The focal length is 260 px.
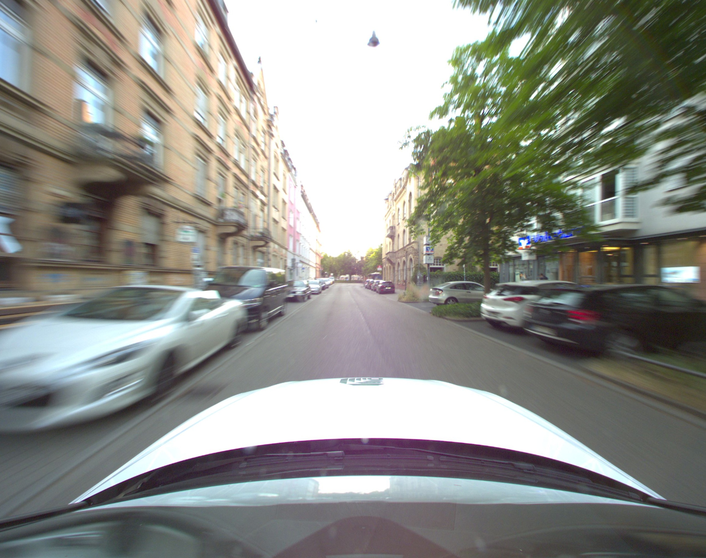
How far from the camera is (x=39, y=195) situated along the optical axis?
6.21 metres

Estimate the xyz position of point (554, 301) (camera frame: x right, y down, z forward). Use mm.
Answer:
(4053, 495, 5432)

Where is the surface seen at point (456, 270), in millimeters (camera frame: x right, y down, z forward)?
(9563, -615, 25546)

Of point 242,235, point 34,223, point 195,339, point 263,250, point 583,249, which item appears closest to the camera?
point 195,339

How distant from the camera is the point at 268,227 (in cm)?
2528

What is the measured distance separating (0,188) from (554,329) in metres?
12.0

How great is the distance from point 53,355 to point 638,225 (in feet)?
58.2

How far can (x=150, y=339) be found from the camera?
10.5ft

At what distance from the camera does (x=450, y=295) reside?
13547 mm

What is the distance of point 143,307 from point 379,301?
14.9 metres

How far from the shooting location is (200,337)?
14.0 ft

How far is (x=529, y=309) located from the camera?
641cm

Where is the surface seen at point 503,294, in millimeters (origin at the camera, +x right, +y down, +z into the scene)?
(4304, 509, 7804)

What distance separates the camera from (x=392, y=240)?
136 feet

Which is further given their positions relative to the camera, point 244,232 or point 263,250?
point 263,250

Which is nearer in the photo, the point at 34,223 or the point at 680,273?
the point at 34,223

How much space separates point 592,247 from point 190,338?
1647 centimetres

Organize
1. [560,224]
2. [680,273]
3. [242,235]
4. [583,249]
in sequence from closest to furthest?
[560,224] → [680,273] → [583,249] → [242,235]

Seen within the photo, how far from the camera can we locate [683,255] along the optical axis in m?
10.1

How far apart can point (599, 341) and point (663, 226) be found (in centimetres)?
1016

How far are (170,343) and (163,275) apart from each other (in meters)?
9.00

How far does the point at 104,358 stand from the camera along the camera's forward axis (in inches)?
113

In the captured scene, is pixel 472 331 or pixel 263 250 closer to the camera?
pixel 472 331
